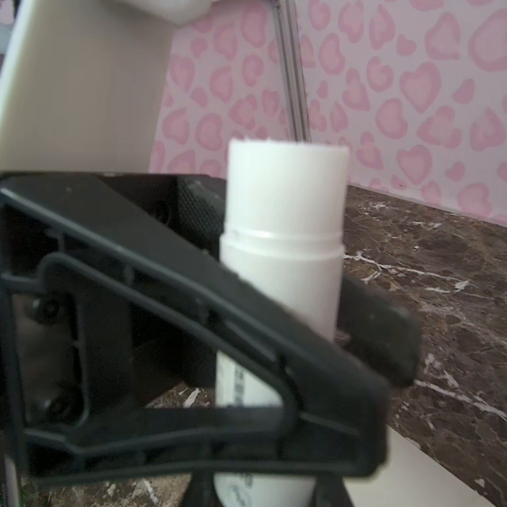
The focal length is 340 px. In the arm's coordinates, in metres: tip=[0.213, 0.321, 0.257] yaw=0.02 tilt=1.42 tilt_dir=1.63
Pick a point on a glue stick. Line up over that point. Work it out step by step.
Glue stick: pixel (284, 204)
Where the gripper would land: (256, 439)
Offset right in the image ≈ 0.021 m
Offset up in the image ≈ 0.004 m
Image right, in the arm's axes = (cos(yaw), sin(yaw)) = (cos(0.02), sin(0.02)) = (1.000, 0.020)
Image up, in the arm's axes = (-sin(yaw), cos(yaw)) = (-0.020, 1.000)
Move = offset right × image right + offset up × image up = 0.021 × (1.000, 0.020) + 0.004 × (-0.020, 1.000) = (0.021, 0.004) m
Target = tip + move = (0.213, 0.321) + (0.021, 0.004) = (0.234, 0.325) m
Length of the move = √(0.021² + 0.004²) = 0.021 m
Lined up to begin with (within 0.02 m)? 0.021 ≥ 0.02, so no
